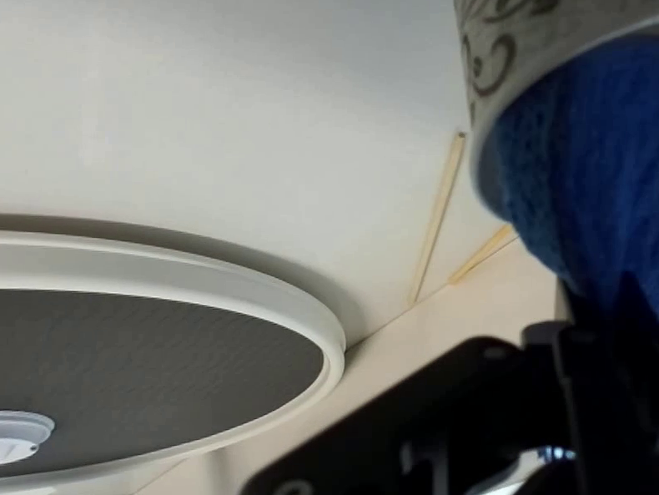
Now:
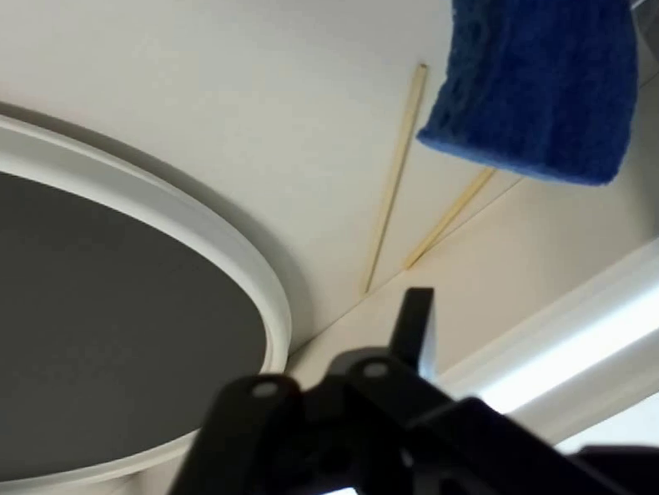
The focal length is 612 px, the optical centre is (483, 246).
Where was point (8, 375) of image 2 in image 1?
[93, 402]
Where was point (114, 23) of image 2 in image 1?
[142, 143]
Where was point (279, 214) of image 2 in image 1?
[324, 258]
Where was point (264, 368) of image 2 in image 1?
[322, 373]
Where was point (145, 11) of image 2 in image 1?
[171, 129]
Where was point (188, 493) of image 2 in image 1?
on the gripper
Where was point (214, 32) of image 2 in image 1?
[243, 136]
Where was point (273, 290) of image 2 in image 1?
[325, 322]
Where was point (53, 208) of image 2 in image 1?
[111, 299]
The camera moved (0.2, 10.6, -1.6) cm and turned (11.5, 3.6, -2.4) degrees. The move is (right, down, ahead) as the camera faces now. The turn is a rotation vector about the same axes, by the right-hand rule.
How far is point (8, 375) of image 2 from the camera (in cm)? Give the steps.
In image 1: (93, 402)
Lens distortion: small
With the camera's turn undone = (93, 402) rotated by (-11.5, -3.6, 2.4) degrees = (-6, 533)
Parallax in y = 533 - 375 = 158 px
Pixels from centre = 533 - 246 = 287 px
Depth = (focal length * move down - pixels from centre * move ahead) / parallax = (612 * 10.6 - 287 * (-1.6)) / 158 = (6487.2 - (-459.2)) / 158 = 6946.4 / 158 = 44.0 cm
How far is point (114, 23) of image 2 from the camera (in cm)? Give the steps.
In image 1: (142, 143)
Lens distortion: small
With the camera's turn undone = (142, 143) rotated by (-11.5, -3.6, 2.4) degrees = (98, 250)
Parallax in y = 250 - 23 = 227 px
Pixels from centre = 250 - 246 = 4 px
Depth = (focal length * move down - pixels from centre * move ahead) / parallax = (612 * 10.6 - 4 * (-1.6)) / 227 = (6487.2 - (-6.4)) / 227 = 6493.6 / 227 = 28.6 cm
